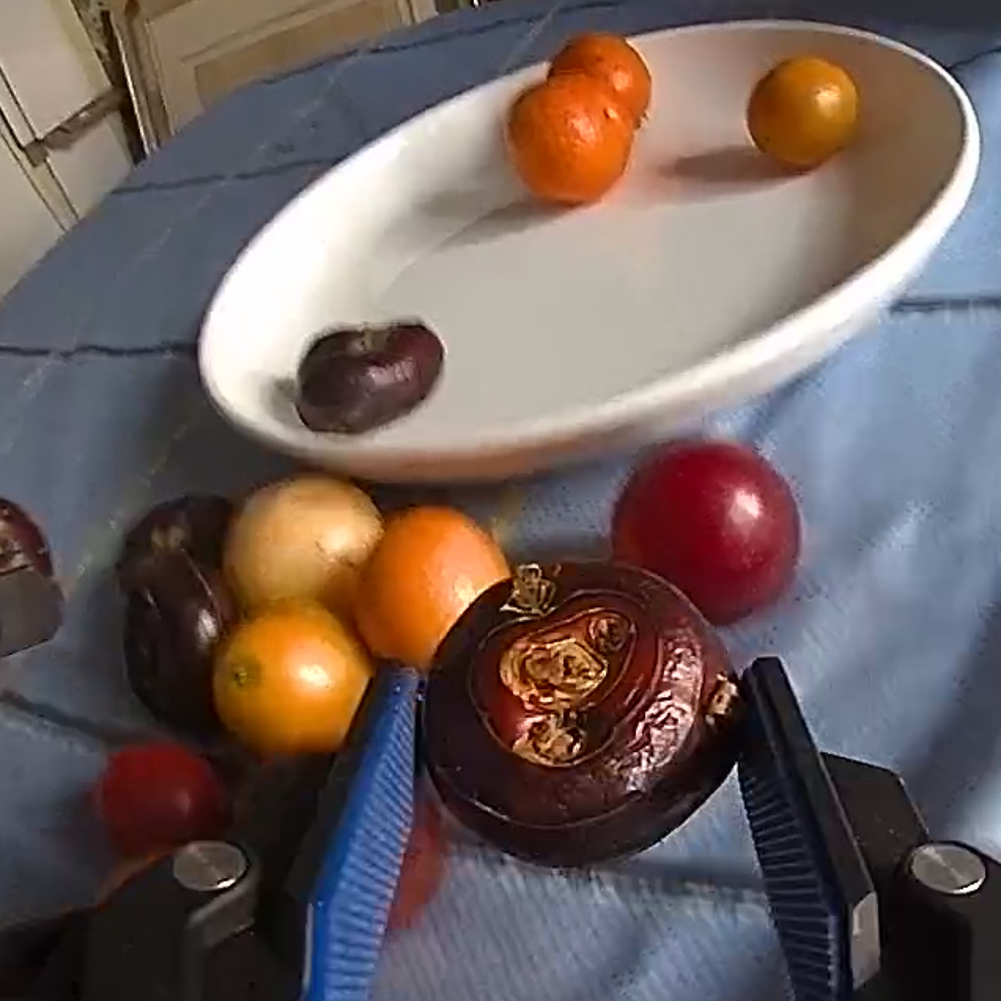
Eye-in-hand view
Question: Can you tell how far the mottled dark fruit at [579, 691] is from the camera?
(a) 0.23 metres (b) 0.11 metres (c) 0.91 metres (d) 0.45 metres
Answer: (b) 0.11 metres

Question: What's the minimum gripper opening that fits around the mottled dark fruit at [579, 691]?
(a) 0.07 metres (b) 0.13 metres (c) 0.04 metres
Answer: (c) 0.04 metres

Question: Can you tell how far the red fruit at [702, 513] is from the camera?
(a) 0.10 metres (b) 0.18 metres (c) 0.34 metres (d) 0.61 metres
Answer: (b) 0.18 metres

